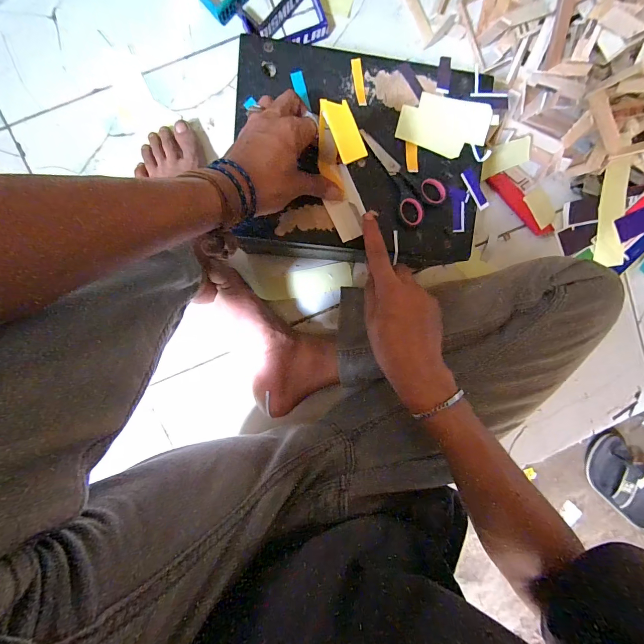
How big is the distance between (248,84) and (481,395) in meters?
0.460

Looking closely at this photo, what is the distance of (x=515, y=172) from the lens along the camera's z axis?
19.53 inches

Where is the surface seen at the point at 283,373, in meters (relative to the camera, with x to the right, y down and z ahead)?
(-0.054, 0.072, 0.446)

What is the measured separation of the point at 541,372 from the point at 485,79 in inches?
13.81

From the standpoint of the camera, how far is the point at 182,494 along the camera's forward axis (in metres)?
0.239

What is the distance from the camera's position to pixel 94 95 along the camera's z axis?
44.0 cm

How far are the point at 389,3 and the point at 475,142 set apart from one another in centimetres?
27.7

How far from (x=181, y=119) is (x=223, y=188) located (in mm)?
285

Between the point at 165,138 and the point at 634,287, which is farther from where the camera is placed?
the point at 634,287

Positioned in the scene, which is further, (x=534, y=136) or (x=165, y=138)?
(x=534, y=136)

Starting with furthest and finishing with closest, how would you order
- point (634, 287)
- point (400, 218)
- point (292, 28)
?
point (634, 287) > point (292, 28) > point (400, 218)

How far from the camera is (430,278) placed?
1.699 ft

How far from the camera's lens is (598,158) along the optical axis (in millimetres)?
466

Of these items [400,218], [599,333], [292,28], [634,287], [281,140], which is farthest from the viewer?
[634,287]

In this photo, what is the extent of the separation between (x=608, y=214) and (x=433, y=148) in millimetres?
345

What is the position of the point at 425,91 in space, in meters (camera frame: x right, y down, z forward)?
(0.112, -0.249, 0.349)

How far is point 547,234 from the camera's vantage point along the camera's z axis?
0.513 metres

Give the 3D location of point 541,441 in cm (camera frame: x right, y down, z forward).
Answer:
(37.0, 20.1, 54.4)

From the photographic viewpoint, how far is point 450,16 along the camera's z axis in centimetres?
43.7

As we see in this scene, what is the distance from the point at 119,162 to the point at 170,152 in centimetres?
7.5

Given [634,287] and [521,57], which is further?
[634,287]

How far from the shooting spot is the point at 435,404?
0.308 m

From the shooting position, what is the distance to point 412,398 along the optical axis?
0.318 meters
